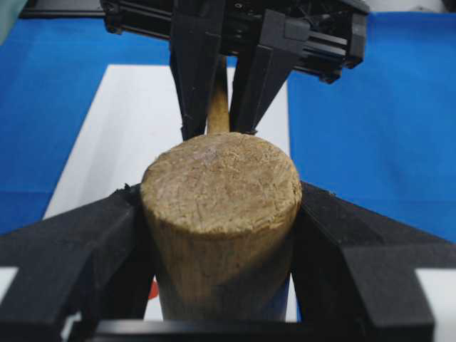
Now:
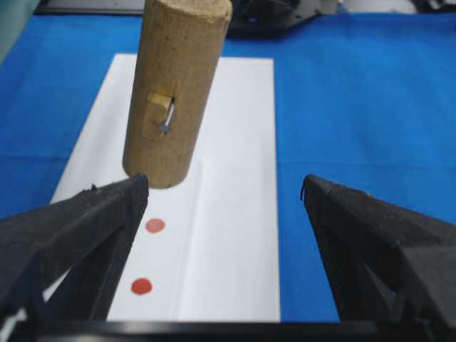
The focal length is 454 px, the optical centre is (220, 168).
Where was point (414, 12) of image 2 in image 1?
[443, 10]
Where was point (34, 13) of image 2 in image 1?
[20, 17]
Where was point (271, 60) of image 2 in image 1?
hidden
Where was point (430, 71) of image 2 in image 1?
out of view
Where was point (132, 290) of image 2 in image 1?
out of view
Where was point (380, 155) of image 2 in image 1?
[414, 188]
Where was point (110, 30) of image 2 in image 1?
[103, 35]
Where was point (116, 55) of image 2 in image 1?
[109, 67]
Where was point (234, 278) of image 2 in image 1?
out of view
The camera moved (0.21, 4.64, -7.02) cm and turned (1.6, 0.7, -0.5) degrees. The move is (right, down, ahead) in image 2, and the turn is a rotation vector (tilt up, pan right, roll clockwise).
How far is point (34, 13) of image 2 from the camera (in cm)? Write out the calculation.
In image 1: (20, 17)
Lens distortion: small
With the camera's turn undone = (20, 17) rotated by (-1.6, -0.7, 0.5) degrees = (16, 28)
Parallax in x = 16 − 34 = -18 px
Pixels from centre = 16 − 220 = -204 px
Depth = (focal length × move right − pixels from centre × move ahead) / parallax = (454 × 0.21 − (-204) × (-7.02)) / (-18) = (95.34 − 1432.08) / (-18) = -1336.74 / (-18) = 74.3 cm
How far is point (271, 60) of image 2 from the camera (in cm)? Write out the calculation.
In image 1: hidden, so can't triangulate
Depth ≈ 63.5 cm
